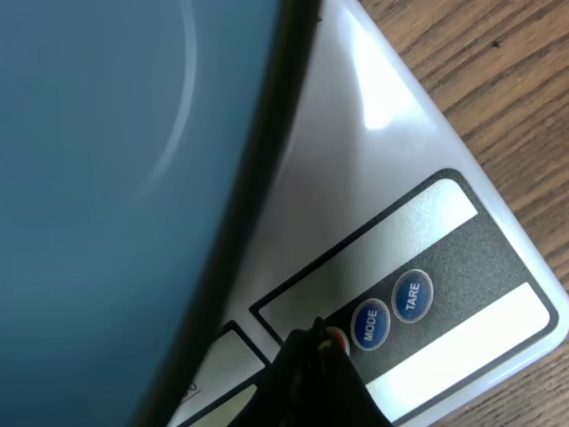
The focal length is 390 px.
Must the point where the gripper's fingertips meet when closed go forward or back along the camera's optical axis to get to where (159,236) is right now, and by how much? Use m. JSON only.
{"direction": "forward", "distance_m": 0.020}

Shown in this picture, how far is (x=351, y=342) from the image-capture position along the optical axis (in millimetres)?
109

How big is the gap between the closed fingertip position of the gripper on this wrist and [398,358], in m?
0.030

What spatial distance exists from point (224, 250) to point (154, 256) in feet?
0.071

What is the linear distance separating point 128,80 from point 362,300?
3.47 inches

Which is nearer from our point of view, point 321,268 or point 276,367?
point 276,367

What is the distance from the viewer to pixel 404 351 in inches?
4.24

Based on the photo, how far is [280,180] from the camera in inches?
4.07

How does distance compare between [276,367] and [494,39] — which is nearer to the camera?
[276,367]

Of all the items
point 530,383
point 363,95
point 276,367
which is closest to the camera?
point 276,367

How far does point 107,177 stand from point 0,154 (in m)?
0.030

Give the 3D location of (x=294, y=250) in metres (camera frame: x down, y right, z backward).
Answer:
(0.010, 0.003, -0.107)

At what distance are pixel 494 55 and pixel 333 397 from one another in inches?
4.18

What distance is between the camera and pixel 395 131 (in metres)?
0.098

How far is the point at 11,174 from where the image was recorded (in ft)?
0.381

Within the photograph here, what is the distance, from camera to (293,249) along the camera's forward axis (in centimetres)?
10.7

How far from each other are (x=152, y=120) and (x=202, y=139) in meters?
0.015

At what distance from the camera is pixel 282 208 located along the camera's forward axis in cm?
10.6

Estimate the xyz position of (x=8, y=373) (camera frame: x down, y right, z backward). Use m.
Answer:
(0.046, -0.078, -0.116)

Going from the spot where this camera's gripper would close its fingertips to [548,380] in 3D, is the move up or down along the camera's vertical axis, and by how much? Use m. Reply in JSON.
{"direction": "down", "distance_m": 0.020}

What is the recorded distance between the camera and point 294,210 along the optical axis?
10.6 cm

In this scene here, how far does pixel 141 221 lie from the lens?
0.115m

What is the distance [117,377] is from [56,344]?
0.80 inches

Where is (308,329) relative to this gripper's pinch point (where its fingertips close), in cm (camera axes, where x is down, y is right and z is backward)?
(-0.1, 0.0, -1.5)

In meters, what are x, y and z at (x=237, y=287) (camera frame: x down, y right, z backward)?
(0.021, -0.013, -0.112)

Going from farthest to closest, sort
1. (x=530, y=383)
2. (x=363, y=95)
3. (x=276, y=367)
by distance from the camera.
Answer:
1. (x=530, y=383)
2. (x=363, y=95)
3. (x=276, y=367)
